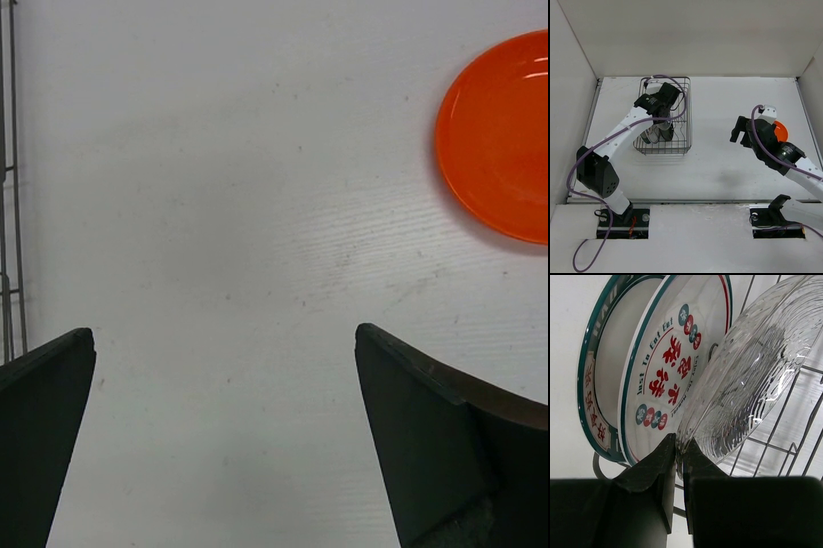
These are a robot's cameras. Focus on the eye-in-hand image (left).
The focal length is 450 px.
What left-right shift would put the TCP in line with the orange plate @ (527,134)? Use centimetres. Round it.
right by 20 cm
By how much should the gripper move forward to bring its tips level with the orange plate @ (527,134)? Use centimetres. Round it.
19 cm
